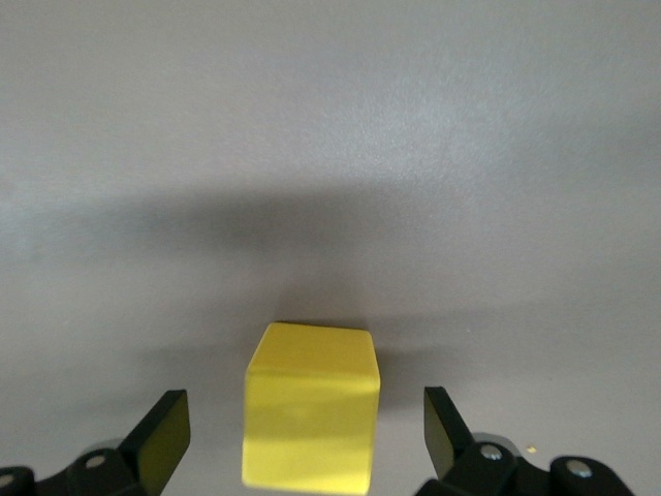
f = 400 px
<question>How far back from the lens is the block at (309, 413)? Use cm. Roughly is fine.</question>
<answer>The depth is 14 cm.</answer>
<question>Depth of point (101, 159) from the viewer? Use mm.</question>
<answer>It's about 175 mm away.</answer>
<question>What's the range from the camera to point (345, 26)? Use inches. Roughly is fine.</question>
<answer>Around 6 in.</answer>
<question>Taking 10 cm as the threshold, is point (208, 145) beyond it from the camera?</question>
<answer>Yes</answer>
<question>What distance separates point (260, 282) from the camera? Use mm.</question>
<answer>The depth is 183 mm.</answer>
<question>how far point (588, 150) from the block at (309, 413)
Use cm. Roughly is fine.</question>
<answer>Estimated: 16 cm.</answer>
